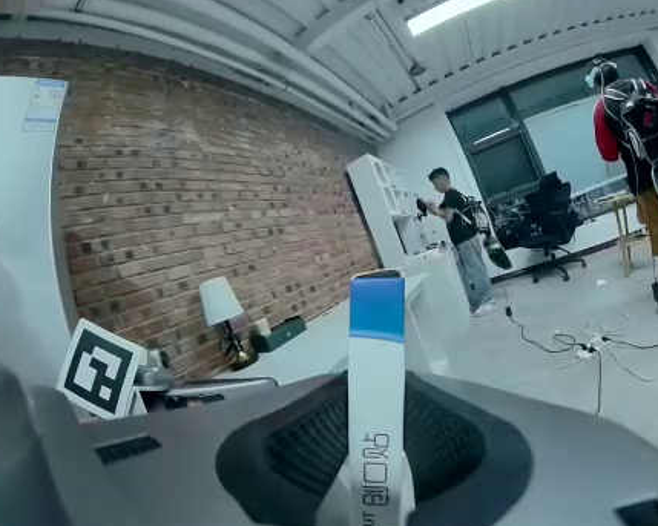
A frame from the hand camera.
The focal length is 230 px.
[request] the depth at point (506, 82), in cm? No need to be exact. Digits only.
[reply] 231
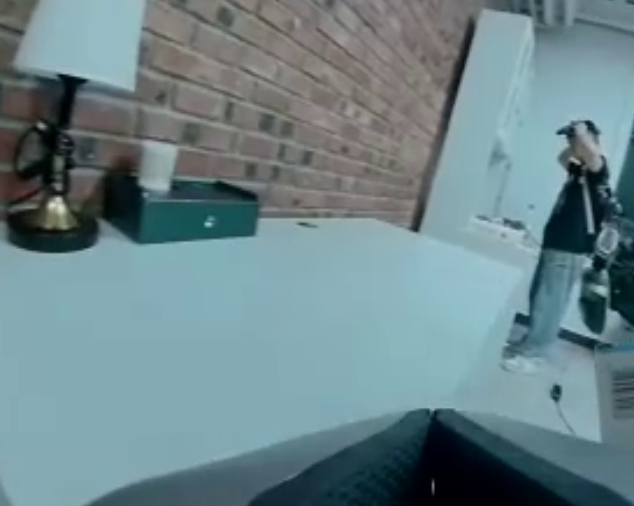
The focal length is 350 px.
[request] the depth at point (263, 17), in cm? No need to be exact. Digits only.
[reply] 74
